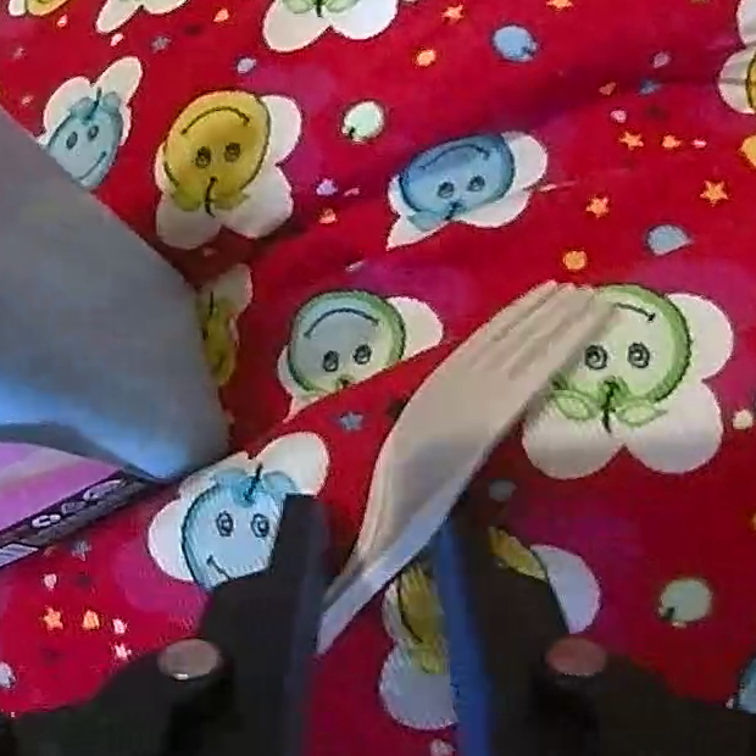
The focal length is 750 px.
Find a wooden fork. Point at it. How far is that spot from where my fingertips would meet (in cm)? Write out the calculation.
Where the fingertips would meet: at (380, 536), depth: about 12.9 cm
Wooden fork: at (471, 411), depth: about 12.6 cm
Forward = object depth - fingertip depth = 12.6 - 12.9 = -0.3 cm
Right of the fingertips: about 1.5 cm
Down from the fingertips: about -2.3 cm
Total distance = sqrt(forward^2 + right^2 + down^2) = sqrt((-0.3)^2 + 1.5^2 + (-2.3)^2) = 2.8 cm
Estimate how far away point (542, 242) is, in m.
0.14
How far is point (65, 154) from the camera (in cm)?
17.4
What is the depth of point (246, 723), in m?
0.07
